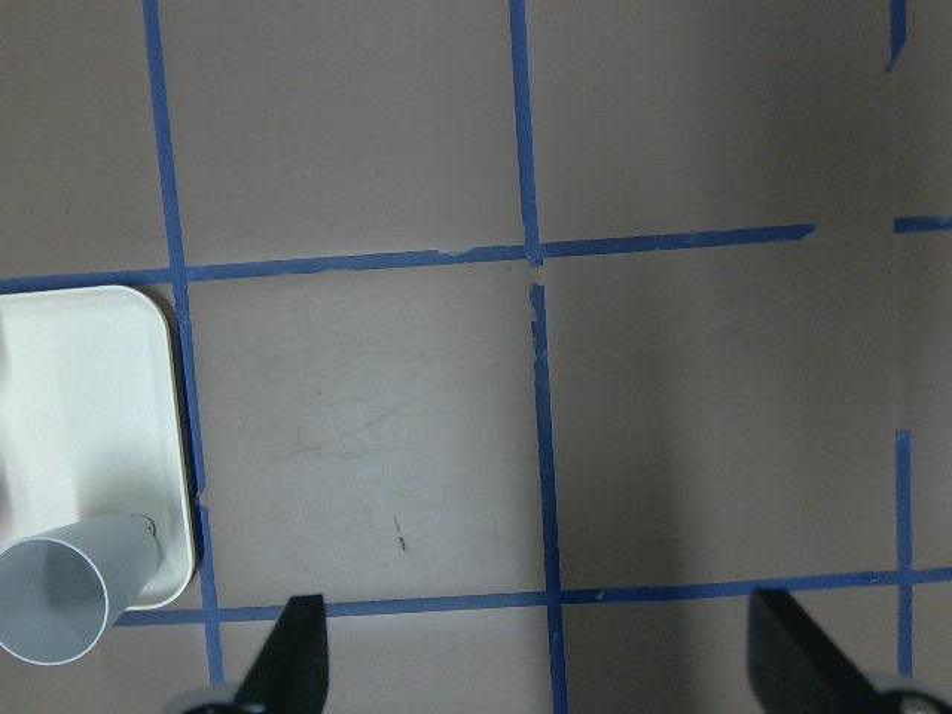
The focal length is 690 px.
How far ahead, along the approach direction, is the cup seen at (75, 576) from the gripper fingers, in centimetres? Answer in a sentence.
Ignoring sideways offset, the cup seen at (75, 576) is ahead of the fingertips along the gripper's axis by 28.0 centimetres.
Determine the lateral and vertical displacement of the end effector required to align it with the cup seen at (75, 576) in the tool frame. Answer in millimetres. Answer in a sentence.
Aligning the claw with the cup seen at (75, 576) in the gripper frame takes 282 millimetres to the left and 118 millimetres down.
